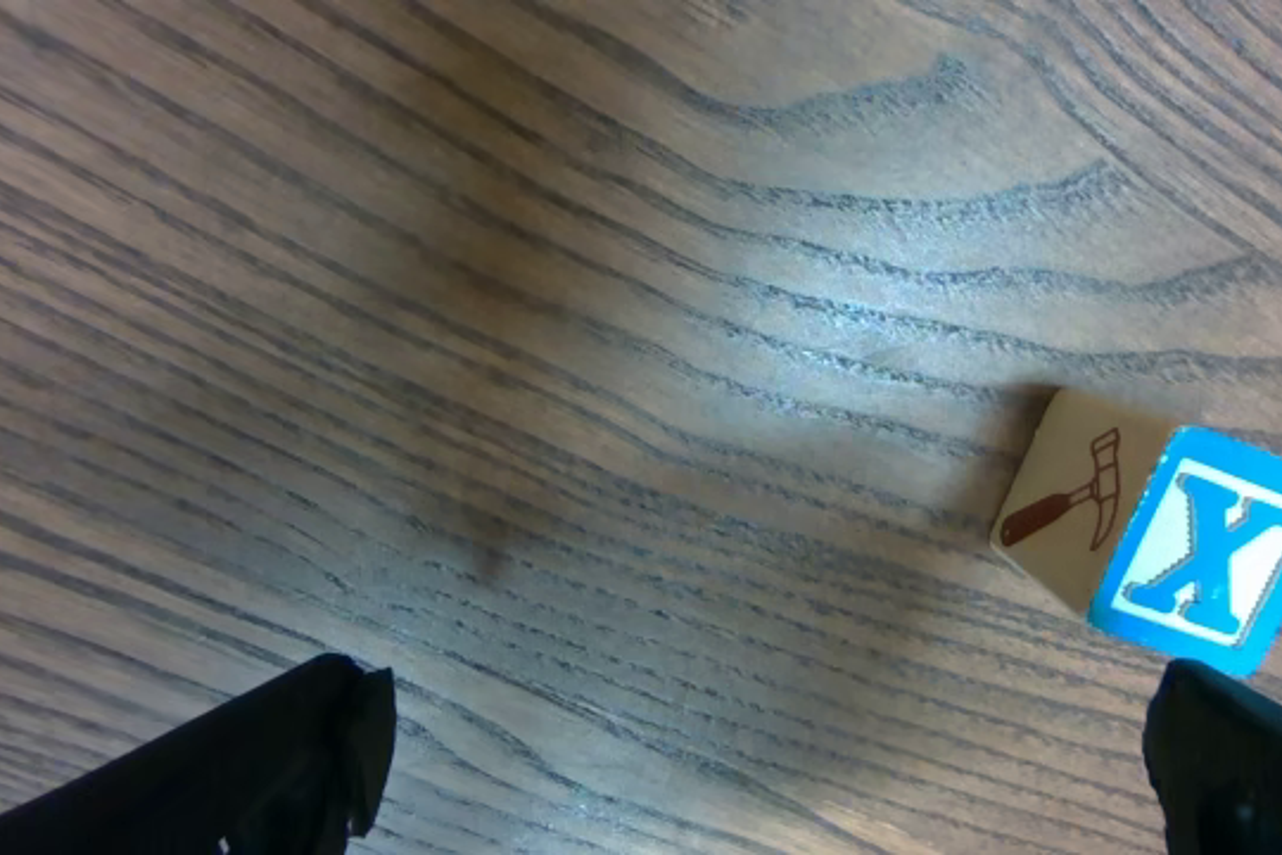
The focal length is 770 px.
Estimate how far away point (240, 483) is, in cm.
11.7
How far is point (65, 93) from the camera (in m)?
0.10
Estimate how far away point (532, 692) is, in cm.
13.0
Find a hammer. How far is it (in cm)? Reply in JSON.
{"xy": [1031, 518], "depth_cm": 12.5}
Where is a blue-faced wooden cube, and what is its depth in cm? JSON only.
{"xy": [1162, 521], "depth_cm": 10.4}
